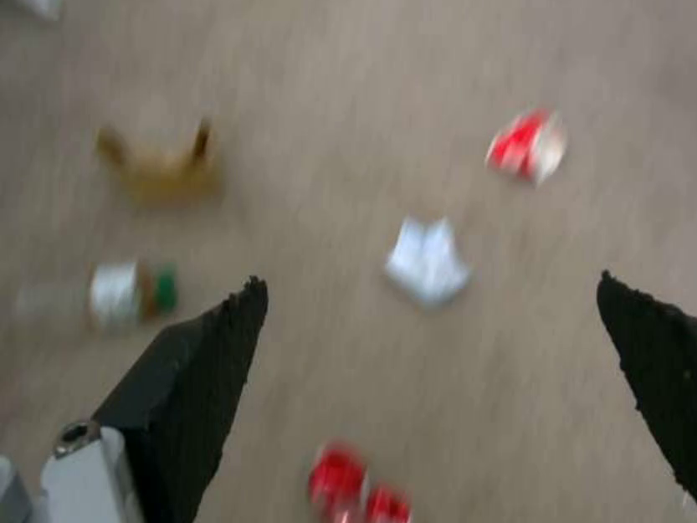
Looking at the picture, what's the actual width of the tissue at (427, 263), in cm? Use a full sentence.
The tissue at (427, 263) measures 11.5 cm across.
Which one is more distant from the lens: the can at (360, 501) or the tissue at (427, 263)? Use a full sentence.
From the camera's viewpoint, the farther of the can at (360, 501) and the tissue at (427, 263) is the tissue.
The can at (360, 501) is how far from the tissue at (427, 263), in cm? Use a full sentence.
The segment joining the tissue at (427, 263) and the can at (360, 501) has a length of 29.2 cm.
